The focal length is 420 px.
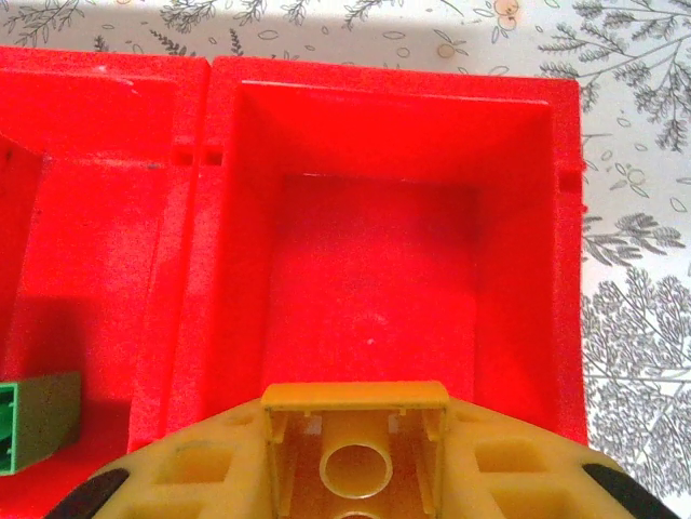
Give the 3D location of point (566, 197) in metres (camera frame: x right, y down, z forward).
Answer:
(0.067, -0.019, 0.129)

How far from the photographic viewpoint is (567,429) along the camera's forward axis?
0.118 meters

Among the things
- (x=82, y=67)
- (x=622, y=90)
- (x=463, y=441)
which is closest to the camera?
(x=463, y=441)

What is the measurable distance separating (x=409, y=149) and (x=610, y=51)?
0.463 ft

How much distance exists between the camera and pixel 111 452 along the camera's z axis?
18.8cm

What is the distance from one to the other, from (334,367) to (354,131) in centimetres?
10.4

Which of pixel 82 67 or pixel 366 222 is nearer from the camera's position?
pixel 82 67

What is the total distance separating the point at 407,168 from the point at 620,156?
11.5cm

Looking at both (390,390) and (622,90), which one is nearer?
(390,390)

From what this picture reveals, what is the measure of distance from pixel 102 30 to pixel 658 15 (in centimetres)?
30.0

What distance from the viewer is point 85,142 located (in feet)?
0.619

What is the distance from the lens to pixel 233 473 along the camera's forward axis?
0.062 meters

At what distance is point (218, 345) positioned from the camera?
0.426 feet

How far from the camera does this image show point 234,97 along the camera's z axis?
13.3 centimetres

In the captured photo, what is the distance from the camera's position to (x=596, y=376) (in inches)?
7.69

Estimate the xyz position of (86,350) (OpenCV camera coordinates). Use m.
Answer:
(-0.123, 0.043, 0.195)

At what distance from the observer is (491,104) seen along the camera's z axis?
0.442 feet
